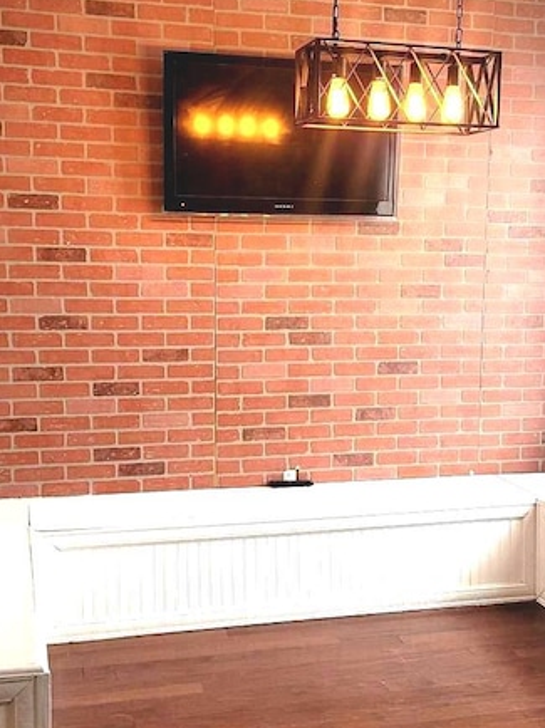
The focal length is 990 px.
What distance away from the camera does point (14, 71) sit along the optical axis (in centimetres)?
408

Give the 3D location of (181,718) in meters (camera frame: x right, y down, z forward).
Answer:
(-0.30, 1.20, 3.35)

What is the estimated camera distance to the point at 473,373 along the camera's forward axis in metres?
4.68

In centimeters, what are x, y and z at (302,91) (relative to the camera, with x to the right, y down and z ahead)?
(10, -86, 314)

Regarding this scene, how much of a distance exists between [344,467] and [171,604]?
103 centimetres

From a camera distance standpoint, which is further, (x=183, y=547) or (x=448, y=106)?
(x=183, y=547)

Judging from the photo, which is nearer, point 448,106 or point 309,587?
point 448,106

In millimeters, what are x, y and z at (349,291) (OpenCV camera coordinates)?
(352, -330, 4495)

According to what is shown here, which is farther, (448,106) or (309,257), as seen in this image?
(309,257)

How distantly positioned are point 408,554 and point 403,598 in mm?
201

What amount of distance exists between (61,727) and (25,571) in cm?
53

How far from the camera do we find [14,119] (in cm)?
410

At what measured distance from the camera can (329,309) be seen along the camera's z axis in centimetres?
448

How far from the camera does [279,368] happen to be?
4442 mm

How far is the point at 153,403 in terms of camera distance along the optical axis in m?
4.33

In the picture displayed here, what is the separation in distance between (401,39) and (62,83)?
150 cm

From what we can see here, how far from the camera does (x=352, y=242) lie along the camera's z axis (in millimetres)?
4478

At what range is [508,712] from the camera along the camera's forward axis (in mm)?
3368

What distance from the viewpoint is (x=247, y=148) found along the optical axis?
425cm

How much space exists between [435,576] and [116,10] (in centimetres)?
275

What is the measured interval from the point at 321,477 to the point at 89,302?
130 cm
